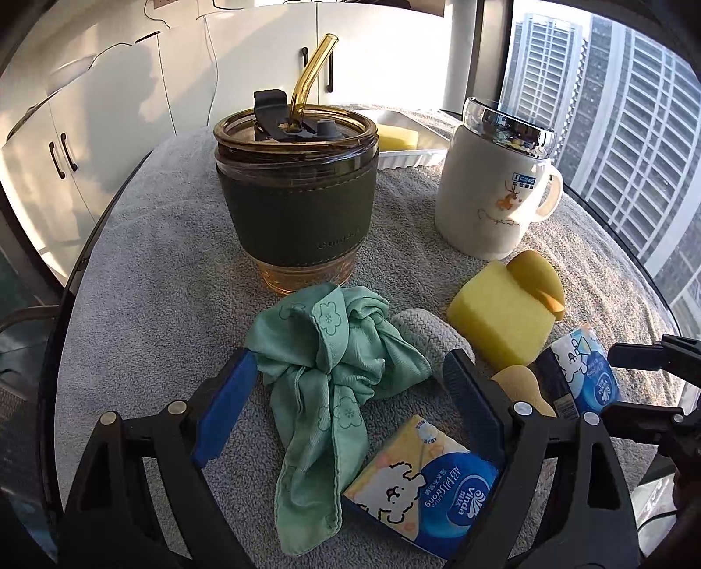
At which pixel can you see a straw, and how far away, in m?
[309,76], 0.109 m

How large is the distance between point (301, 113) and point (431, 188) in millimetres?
199

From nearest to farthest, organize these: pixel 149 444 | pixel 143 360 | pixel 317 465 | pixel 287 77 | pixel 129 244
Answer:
1. pixel 149 444
2. pixel 317 465
3. pixel 143 360
4. pixel 129 244
5. pixel 287 77

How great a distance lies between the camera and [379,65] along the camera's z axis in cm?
54.9

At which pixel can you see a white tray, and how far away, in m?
(408, 153), 0.279 m

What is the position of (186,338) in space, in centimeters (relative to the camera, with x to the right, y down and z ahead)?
(-11.0, 4.0, 15.8)

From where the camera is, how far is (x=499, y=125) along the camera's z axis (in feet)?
0.453

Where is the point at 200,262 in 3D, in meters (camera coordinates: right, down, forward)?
(-0.124, -0.015, 0.204)

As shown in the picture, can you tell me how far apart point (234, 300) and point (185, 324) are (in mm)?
41

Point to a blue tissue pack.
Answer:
(421, 486)

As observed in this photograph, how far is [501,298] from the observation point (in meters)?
0.152

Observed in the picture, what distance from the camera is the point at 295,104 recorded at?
0.119 meters

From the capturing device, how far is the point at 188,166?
0.333 m

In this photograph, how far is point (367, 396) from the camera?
0.120 m

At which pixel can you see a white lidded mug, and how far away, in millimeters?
[495,184], 160 millimeters

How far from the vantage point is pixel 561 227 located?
0.255 meters

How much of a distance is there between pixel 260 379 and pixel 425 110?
659mm

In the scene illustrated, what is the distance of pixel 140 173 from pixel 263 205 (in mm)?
429

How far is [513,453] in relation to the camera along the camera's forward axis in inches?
1.98

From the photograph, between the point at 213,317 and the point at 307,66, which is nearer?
the point at 307,66

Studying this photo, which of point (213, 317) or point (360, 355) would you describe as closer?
point (360, 355)

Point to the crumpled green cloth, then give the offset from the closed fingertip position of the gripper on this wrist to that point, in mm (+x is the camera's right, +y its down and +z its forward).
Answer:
(333, 363), offset (-6, 3, -15)
